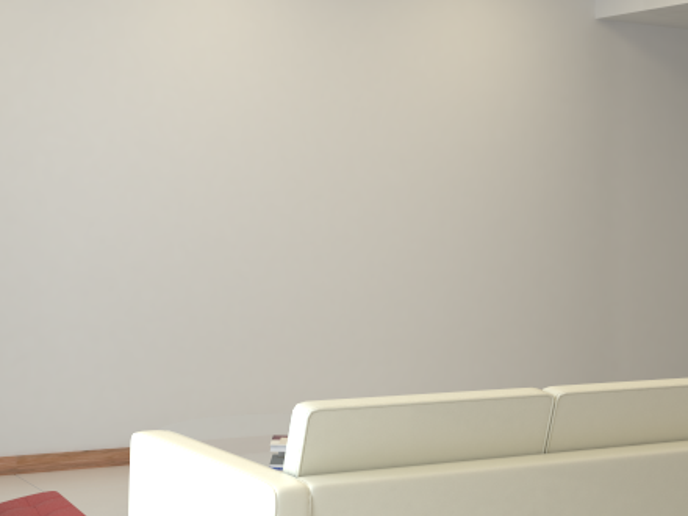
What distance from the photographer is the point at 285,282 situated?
821 cm

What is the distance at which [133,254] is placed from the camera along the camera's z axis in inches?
305

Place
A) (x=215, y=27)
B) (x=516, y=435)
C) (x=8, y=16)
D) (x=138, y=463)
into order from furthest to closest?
(x=215, y=27)
(x=8, y=16)
(x=138, y=463)
(x=516, y=435)

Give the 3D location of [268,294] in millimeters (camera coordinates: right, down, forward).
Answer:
(-440, 210, 8157)

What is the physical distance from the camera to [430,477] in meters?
3.61

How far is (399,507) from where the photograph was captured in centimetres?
358

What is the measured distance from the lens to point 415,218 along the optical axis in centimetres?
863

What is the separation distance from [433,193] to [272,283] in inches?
48.9

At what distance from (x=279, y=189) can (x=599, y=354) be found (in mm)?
2665

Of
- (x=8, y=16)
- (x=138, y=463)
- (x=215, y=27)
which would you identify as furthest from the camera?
(x=215, y=27)

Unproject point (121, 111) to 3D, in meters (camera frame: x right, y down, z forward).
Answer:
(-1.23, -0.81, 7.67)

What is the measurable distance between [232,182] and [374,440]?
4.55 meters

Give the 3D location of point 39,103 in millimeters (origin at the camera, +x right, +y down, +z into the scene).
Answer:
(-1627, -828, 7447)

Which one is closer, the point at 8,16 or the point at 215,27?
the point at 8,16

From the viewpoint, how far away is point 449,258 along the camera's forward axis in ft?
28.8

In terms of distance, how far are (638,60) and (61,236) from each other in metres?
4.25

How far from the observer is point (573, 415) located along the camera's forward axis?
392 cm

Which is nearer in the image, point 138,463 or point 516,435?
point 516,435

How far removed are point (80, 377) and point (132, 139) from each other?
1.32 metres

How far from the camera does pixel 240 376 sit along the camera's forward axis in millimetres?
8091

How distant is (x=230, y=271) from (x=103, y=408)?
105 centimetres

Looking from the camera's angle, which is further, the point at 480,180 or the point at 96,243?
the point at 480,180

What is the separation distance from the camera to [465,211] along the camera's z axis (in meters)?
8.81
